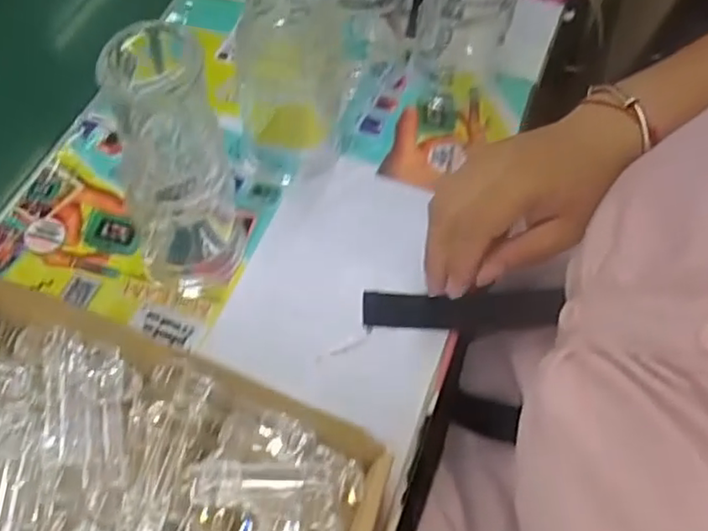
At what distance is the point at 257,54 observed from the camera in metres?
0.414

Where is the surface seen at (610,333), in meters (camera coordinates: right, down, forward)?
(0.111, 0.029, 0.300)

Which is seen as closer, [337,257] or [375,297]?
[375,297]

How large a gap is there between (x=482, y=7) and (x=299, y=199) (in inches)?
7.31

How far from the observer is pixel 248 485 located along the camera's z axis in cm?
33.1

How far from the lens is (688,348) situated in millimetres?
266

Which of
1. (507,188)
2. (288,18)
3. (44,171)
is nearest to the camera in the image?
(507,188)

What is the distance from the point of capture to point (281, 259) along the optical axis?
0.494 meters

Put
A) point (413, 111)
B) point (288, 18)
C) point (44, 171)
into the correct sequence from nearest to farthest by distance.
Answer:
point (288, 18)
point (44, 171)
point (413, 111)

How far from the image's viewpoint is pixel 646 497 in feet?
0.830

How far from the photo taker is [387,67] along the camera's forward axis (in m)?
0.526

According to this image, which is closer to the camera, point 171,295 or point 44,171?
point 171,295

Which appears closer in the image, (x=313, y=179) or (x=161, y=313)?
(x=161, y=313)

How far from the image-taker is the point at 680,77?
0.407 metres

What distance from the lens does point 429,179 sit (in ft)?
1.623

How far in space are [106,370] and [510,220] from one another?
0.242 meters

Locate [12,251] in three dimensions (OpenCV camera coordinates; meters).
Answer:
(-0.243, -0.010, 0.425)

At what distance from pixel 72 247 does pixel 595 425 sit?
0.345m

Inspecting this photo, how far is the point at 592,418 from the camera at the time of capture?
0.290 meters

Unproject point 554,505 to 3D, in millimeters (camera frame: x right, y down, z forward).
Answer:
(84, 102, 290)

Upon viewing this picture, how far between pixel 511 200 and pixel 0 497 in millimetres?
317

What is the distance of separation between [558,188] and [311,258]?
20.3 centimetres

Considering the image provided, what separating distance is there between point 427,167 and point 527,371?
164 millimetres
